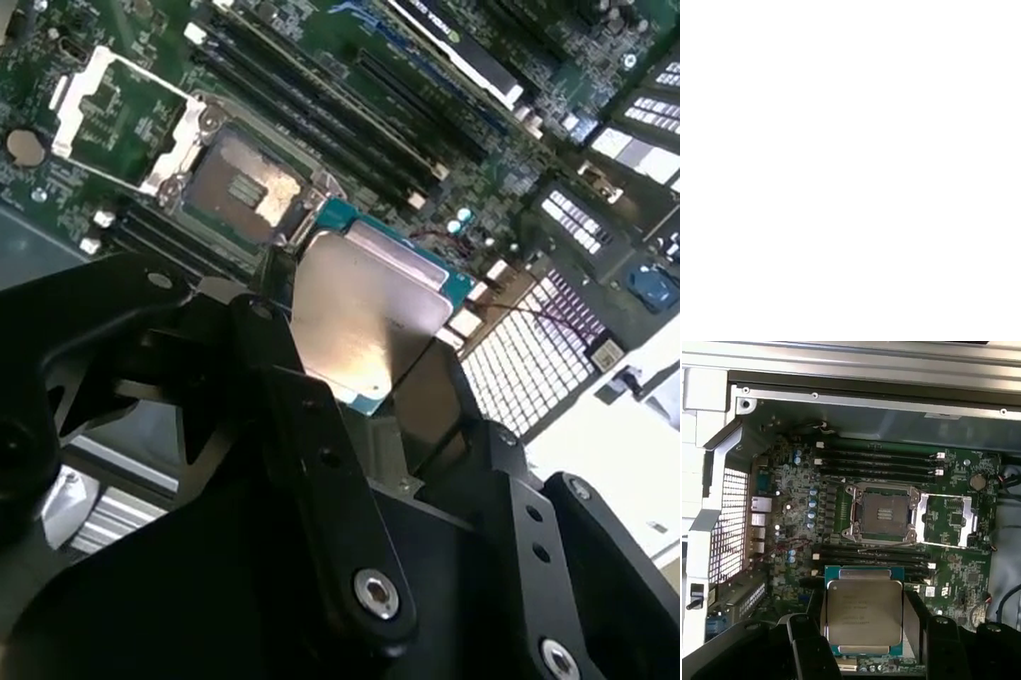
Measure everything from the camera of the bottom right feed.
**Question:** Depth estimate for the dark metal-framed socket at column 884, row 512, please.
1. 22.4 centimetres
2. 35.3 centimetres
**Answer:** 2

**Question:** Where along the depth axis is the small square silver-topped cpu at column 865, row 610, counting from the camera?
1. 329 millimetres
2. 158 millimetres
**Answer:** 2

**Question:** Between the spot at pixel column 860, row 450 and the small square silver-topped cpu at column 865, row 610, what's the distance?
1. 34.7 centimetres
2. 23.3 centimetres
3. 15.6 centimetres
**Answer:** 2

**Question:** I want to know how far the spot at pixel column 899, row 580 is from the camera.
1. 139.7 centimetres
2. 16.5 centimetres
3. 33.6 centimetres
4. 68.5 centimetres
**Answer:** 2

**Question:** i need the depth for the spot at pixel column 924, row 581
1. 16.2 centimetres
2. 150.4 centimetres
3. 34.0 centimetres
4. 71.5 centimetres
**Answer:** 3

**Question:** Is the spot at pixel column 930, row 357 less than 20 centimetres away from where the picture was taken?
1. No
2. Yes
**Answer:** 1

